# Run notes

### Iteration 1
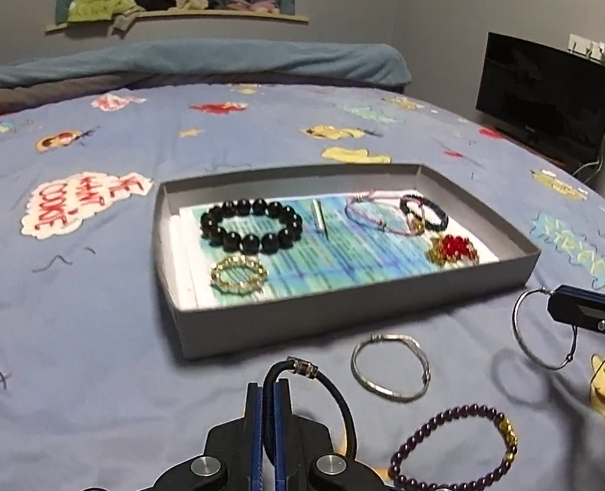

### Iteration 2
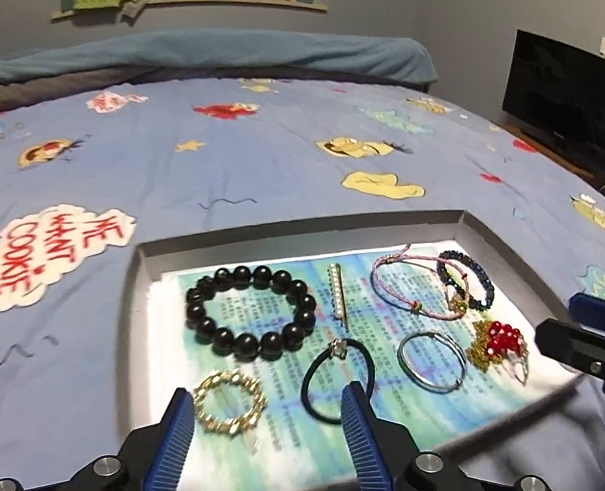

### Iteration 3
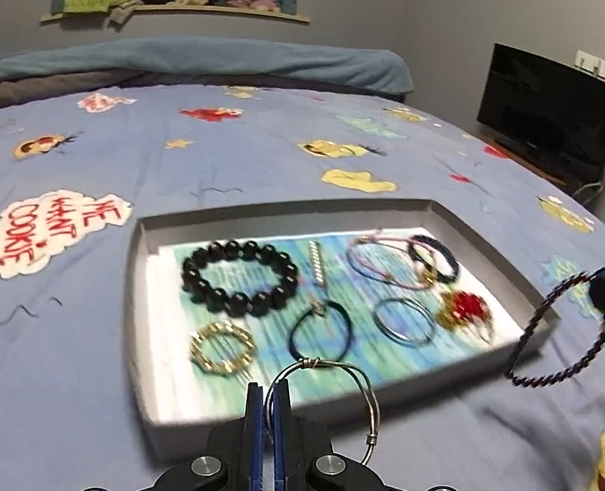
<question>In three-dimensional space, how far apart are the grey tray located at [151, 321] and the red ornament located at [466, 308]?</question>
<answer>Just about 23.5cm.</answer>
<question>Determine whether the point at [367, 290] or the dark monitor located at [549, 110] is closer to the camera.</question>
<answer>Closer: the point at [367, 290]</answer>
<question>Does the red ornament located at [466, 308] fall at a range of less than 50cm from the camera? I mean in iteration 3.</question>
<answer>yep</answer>
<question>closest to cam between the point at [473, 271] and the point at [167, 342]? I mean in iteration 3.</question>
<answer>The point at [167, 342].</answer>
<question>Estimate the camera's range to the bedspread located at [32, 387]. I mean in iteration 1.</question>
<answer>Maybe 15.4cm.</answer>
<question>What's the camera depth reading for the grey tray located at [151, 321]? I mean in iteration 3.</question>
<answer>22.0cm or so.</answer>
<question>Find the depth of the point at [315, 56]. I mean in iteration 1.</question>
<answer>116.6cm.</answer>
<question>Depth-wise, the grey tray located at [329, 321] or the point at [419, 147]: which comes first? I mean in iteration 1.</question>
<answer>The grey tray located at [329, 321] is in front.</answer>
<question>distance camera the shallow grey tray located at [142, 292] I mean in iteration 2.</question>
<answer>About 23.3cm from the camera.</answer>
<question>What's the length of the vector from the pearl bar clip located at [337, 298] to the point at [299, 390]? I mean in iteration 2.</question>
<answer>That's roughly 8.1cm.</answer>
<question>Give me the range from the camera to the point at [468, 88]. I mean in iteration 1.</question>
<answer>I'd estimate 177.3cm.</answer>
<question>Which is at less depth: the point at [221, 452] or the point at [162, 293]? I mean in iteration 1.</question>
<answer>Looks like the point at [221, 452].</answer>
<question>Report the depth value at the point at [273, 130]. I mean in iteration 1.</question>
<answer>It's roughly 60.6cm from the lens.</answer>
